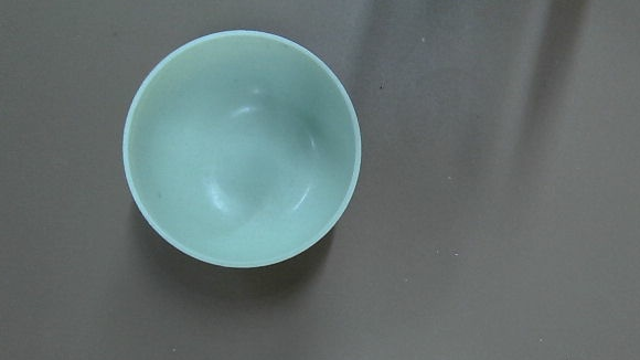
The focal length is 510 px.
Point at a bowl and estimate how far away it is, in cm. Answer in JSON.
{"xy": [242, 139], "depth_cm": 34.1}
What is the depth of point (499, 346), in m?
0.349
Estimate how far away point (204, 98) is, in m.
0.324
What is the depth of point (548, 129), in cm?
35.2
